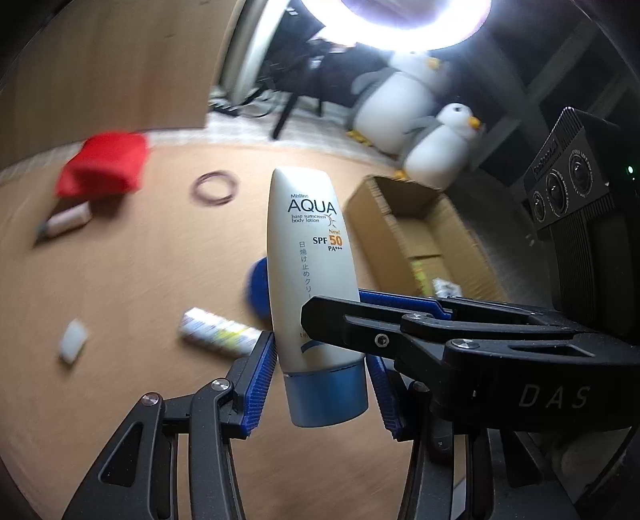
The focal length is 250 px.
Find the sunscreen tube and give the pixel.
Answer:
[308, 256]

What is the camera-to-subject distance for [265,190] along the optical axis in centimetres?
28.3

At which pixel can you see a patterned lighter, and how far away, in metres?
(220, 332), 0.175 metres

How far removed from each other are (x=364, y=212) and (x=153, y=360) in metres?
0.26

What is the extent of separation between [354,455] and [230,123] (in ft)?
1.56

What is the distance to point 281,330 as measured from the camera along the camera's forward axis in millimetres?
111

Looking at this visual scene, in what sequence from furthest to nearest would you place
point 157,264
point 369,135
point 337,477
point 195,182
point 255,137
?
1. point 369,135
2. point 255,137
3. point 195,182
4. point 157,264
5. point 337,477

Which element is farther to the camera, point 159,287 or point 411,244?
point 411,244

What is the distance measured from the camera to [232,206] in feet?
0.83

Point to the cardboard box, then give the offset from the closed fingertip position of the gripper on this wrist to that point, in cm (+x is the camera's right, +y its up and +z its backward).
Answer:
(416,236), offset (14.6, 9.0, -22.4)

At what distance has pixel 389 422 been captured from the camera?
68 mm

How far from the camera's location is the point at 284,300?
0.11m

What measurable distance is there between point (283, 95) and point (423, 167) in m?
0.33

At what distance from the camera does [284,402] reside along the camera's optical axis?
17.8cm

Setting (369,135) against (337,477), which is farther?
(369,135)

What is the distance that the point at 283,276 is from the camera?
0.380 ft

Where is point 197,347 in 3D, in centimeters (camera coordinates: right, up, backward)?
(-9.8, -5.9, -17.1)

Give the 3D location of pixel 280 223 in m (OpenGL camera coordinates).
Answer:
(-0.020, 0.025, -0.121)

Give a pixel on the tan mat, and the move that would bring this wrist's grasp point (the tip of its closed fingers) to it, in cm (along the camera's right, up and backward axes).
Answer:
(120, 280), offset (-17.6, 2.8, -3.2)

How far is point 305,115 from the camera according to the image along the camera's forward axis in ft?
1.46

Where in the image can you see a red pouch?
[104, 164]

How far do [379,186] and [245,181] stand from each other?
0.17 metres
